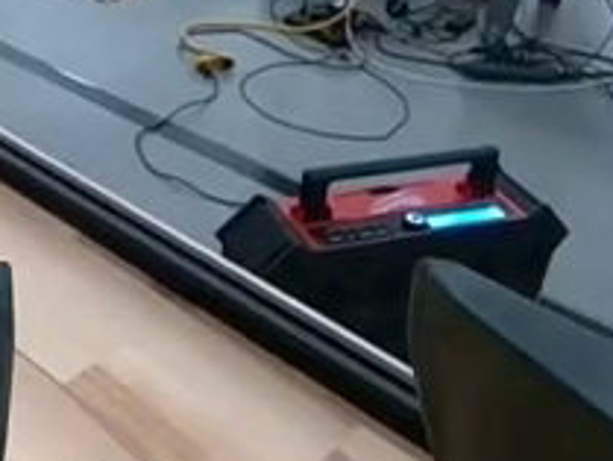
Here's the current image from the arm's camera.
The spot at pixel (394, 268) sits 147.3 centimeters from the camera.
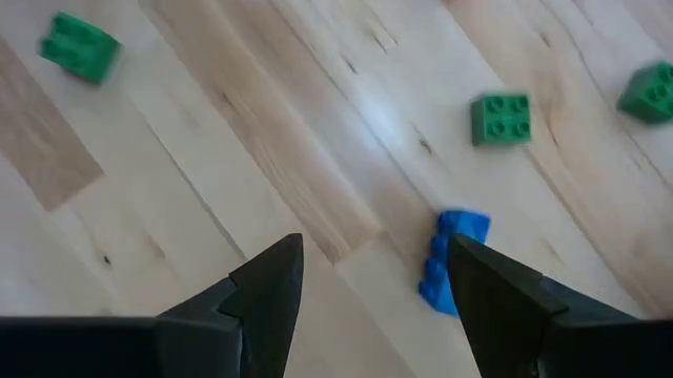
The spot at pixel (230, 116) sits 23.9 centimeters from the camera.
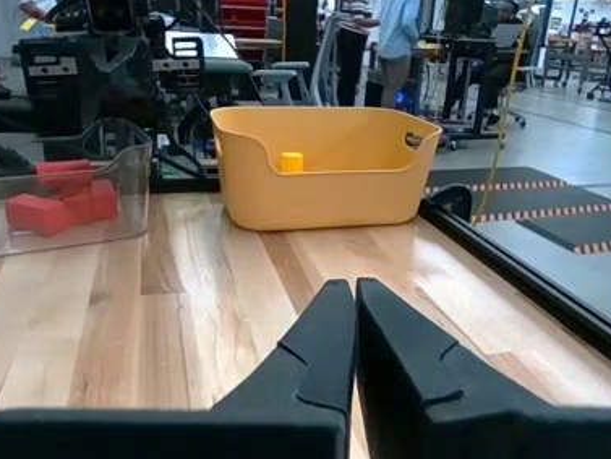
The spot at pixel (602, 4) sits 554.0 centimeters from the camera.
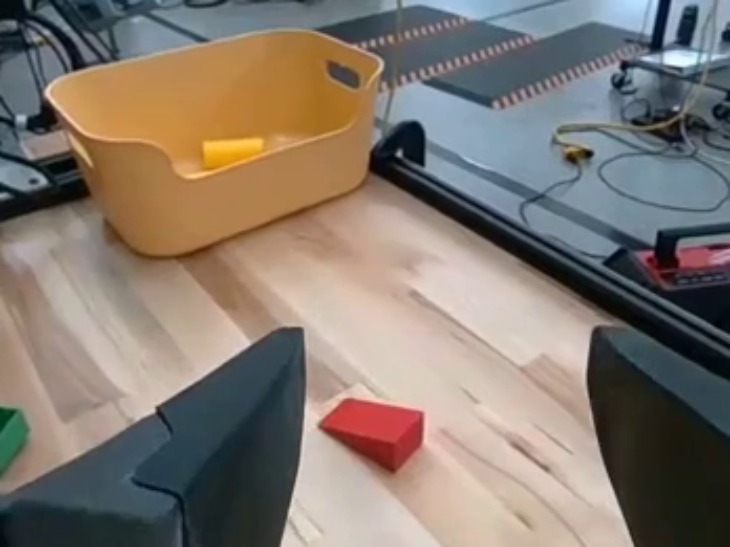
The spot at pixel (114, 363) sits 48.3 centimeters from the camera.
